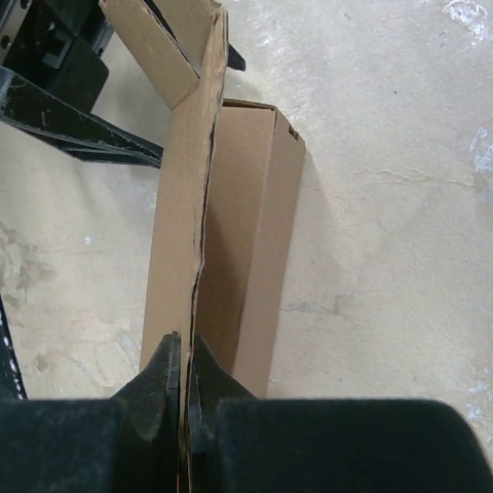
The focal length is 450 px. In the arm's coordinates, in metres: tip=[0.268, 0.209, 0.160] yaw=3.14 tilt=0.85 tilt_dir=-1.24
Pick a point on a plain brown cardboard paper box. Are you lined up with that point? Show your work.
Plain brown cardboard paper box: pixel (234, 149)
Where the gripper would land if lowered straight down: (225, 310)
Gap right in the picture ≈ 0.005 m
Gap up in the picture ≈ 0.069 m
Picture right, in the arm's axes = (cos(yaw), sin(yaw)) = (cos(3.14), sin(3.14)) = (-1.000, 0.002)
Picture up, in the arm's axes = (-sin(yaw), cos(yaw)) = (-0.002, -1.000)
Move = gap right × picture right + gap up × picture up = 0.005 × (-1.000, 0.002) + 0.069 × (-0.002, -1.000) = (-0.005, -0.069) m
Goal = tip + move = (0.268, 0.209) + (-0.005, -0.069) = (0.263, 0.140) m
Length of the move = √((-0.005)² + (-0.069)²) = 0.069 m
Lined up (within 0.02 m)? 0.069 ≥ 0.02, so no
